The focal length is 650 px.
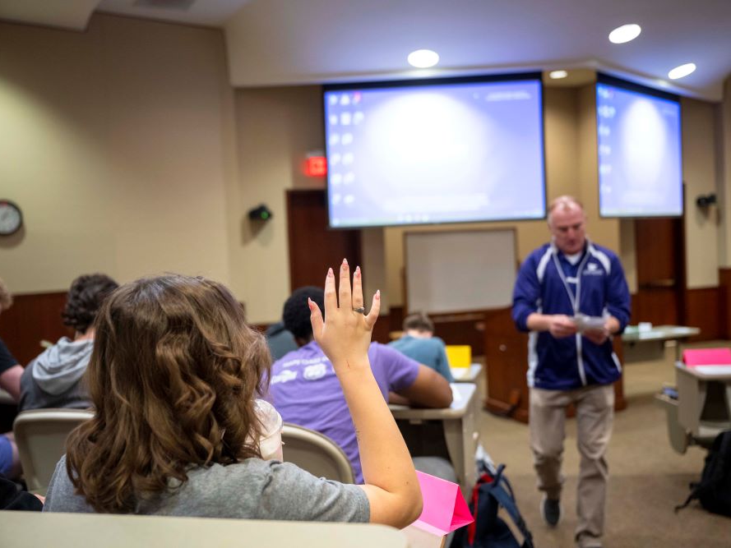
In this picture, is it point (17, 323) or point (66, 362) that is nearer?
point (66, 362)

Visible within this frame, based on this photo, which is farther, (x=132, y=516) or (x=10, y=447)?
(x=10, y=447)

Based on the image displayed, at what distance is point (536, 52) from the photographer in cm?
499

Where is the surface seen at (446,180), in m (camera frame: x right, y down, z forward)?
(0.65, -0.75, 5.19)

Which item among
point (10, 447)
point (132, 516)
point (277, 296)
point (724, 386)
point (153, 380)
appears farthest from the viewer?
point (277, 296)

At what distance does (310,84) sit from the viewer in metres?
5.81

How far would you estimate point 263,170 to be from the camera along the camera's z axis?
20.6ft

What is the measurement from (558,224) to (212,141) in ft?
12.9

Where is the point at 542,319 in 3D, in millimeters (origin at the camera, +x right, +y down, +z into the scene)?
(765, 196, 2789)

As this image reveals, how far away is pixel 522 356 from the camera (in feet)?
16.1

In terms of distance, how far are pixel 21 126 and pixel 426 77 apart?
3250 mm

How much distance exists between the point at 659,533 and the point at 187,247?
440 centimetres

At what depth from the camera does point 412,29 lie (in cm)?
478

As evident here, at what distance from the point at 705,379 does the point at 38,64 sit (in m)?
5.29

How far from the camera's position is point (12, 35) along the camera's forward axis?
5138 millimetres

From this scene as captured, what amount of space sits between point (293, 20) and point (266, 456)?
4.58 metres

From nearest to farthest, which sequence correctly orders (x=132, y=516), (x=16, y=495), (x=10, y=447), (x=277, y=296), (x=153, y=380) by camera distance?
(x=132, y=516) < (x=153, y=380) < (x=16, y=495) < (x=10, y=447) < (x=277, y=296)

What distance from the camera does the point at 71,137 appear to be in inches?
213

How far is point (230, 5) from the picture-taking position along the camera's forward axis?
537 cm

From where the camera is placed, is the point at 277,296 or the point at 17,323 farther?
the point at 277,296

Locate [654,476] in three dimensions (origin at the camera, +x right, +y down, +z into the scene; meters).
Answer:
(1.66, 1.17, 3.70)

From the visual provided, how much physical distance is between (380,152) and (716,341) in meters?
5.78

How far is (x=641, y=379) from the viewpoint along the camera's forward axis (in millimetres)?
6249
